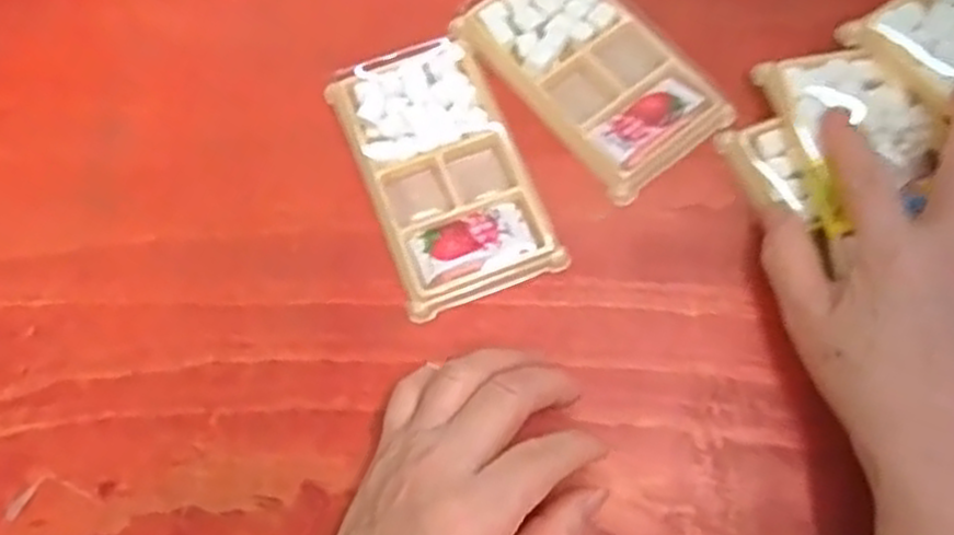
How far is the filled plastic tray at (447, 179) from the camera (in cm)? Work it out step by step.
Edges: (399, 50), (492, 294)
Real size ≈ 13.1 cm
Size in the image = √((492 - 399)² + (294 - 50)²) = 261 px
Focal length ≈ 830 px
Distance = focal length × real size / size in the image = 830 × 13.1 / 261 = 41.7 cm
